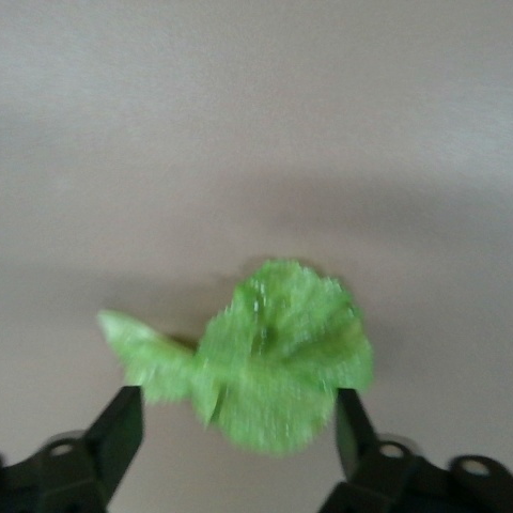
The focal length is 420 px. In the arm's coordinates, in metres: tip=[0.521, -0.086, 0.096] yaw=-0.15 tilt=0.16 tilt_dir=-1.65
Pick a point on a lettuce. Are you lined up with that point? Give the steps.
Lettuce: at (266, 358)
Going straight down, the gripper lands at: (244, 330)
Offset right in the picture ≈ 0.012 m
Offset up in the picture ≈ -0.020 m
Picture right, in the arm's axes = (cos(yaw), sin(yaw)) = (cos(-0.15), sin(-0.15)) = (0.989, -0.149)
Picture up, in the arm's axes = (-sin(yaw), cos(yaw)) = (0.149, 0.989)
Move = offset right · picture right + offset up · picture up = 0.012 · (0.989, -0.149) + (-0.020) · (0.149, 0.989) = (0.009, -0.022) m
Goal = tip + move = (0.521, -0.086) + (0.009, -0.022) = (0.530, -0.108) m
Distance to move = √(0.009² + (-0.022)²) = 0.024 m
Lined up (within 0.02 m)? 0.024 ≥ 0.02, so no
